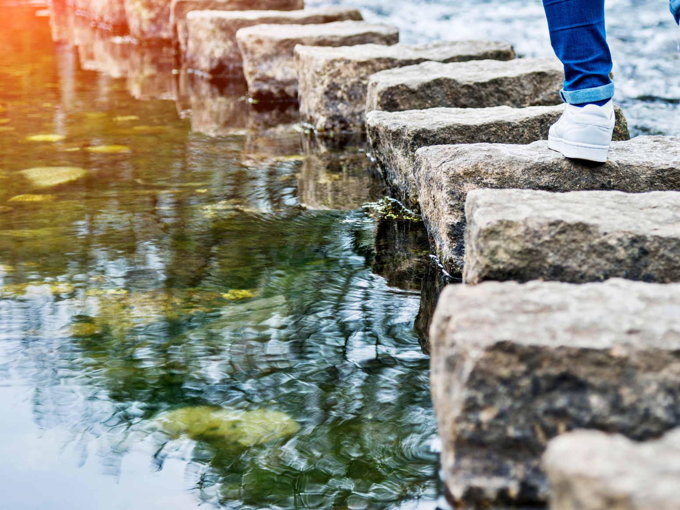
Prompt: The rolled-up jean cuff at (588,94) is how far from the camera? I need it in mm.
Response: 2503 millimeters

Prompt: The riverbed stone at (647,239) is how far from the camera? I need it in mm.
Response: 2172 millimeters

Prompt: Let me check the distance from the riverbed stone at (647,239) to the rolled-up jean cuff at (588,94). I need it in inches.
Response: 17.0 inches

